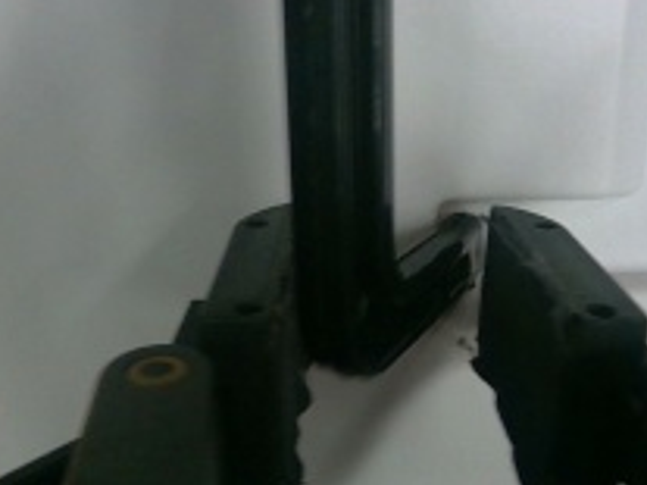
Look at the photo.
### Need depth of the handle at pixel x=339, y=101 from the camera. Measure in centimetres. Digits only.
6.4

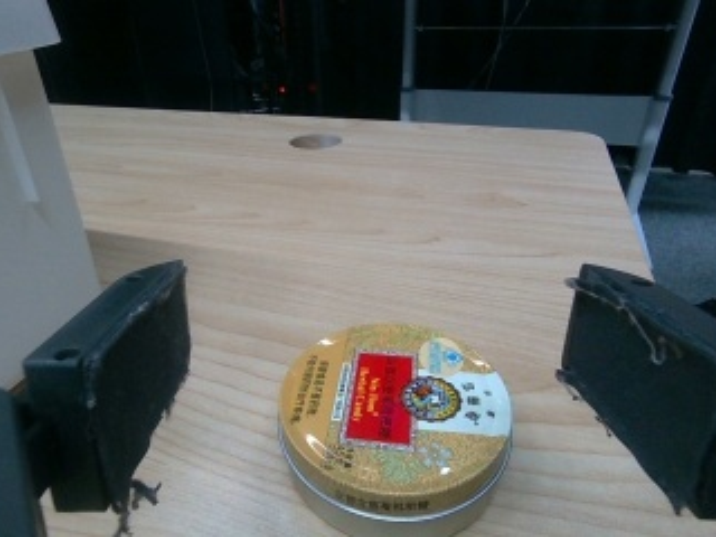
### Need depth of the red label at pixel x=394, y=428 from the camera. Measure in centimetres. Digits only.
13.9

